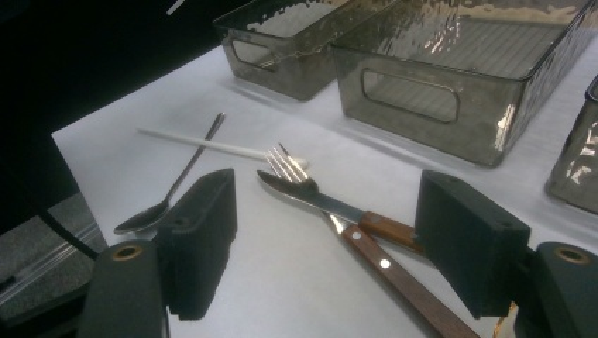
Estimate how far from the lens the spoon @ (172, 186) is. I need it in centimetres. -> About 29.7cm
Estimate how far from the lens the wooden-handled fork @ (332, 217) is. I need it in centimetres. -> About 22.8cm
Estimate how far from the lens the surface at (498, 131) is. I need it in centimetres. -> About 20.8cm
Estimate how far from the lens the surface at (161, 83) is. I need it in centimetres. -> About 47.7cm
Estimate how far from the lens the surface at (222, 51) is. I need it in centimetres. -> About 51.6cm
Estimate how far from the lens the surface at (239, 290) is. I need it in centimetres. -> About 20.6cm
